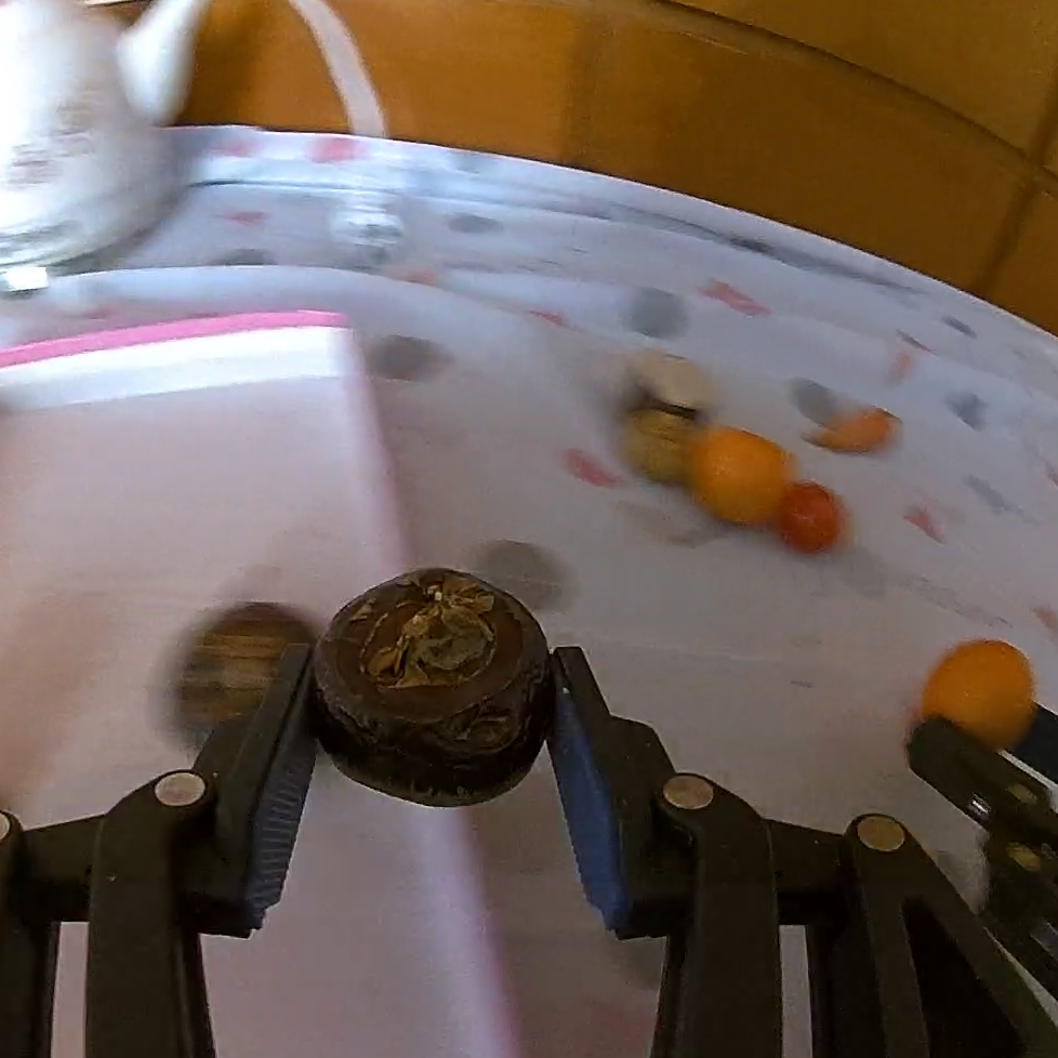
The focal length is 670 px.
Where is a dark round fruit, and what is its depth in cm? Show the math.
Location: (433, 668)
Edges: (313, 687), (551, 687)
Span in pixels = 551 − 313 = 238 px
Physical span ≈ 4.1 cm
Depth = focal length × physical span / span in pixels = 670 × 4.1 / 238 = 11.5 cm
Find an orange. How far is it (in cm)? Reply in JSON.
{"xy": [739, 477], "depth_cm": 22.9}
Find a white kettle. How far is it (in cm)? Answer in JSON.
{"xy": [48, 155], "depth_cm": 28.0}
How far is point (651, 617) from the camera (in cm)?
21.0
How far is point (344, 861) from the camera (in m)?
0.15
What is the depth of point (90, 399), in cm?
25.3
